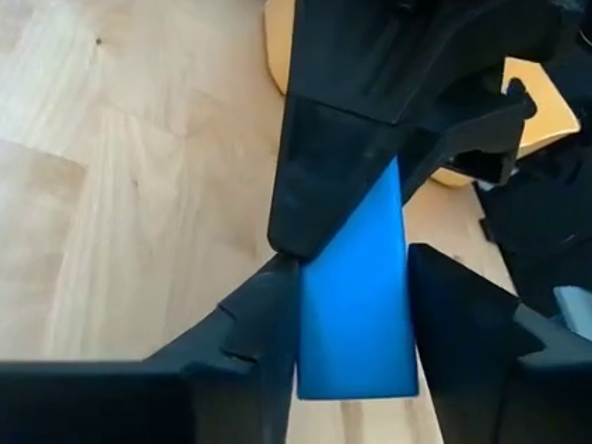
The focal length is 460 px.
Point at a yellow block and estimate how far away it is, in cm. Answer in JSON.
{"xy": [552, 123], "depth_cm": 39.4}
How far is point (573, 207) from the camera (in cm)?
196.1
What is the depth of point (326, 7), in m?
0.107
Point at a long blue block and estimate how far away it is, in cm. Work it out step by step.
Location: (356, 336)
Endpoints: (356, 209), (356, 398)
Span in the image = 398 - 209 = 189 px
Physical span ~ 3.9 cm
Distance from the camera = focal length * physical span / span in the image = 460 * 3.9 / 189 = 9.5 cm
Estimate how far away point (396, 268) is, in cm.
9.7
